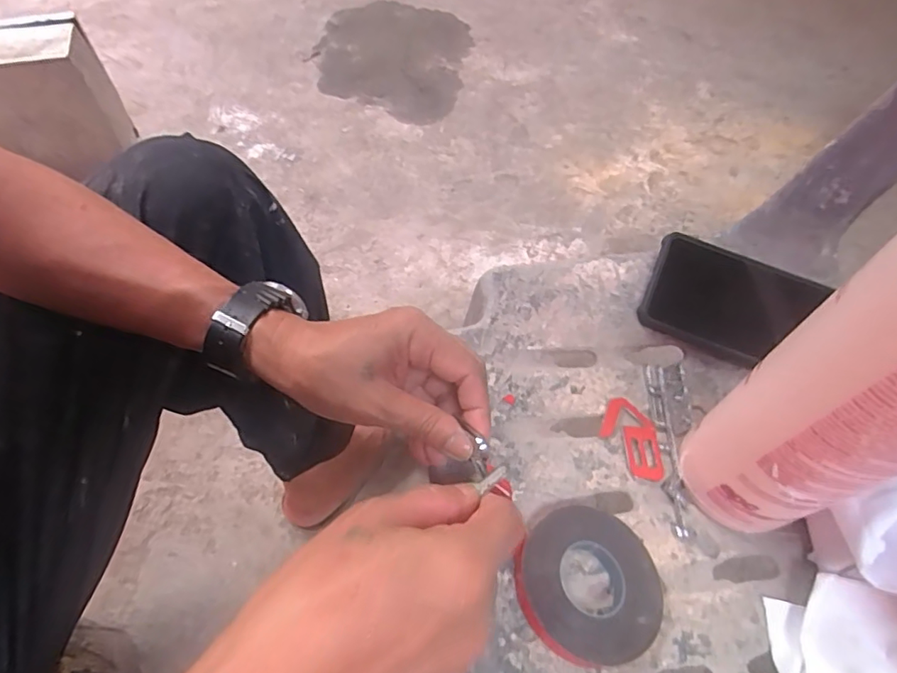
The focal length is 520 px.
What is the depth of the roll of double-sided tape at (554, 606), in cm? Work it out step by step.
Edge pixels: (588, 506), (588, 666)
Real size ≈ 9.2 cm
Apparent size = 666 - 506 = 160 px
Depth = focal length × real size / apparent size = 520 × 9.2 / 160 = 29.9 cm
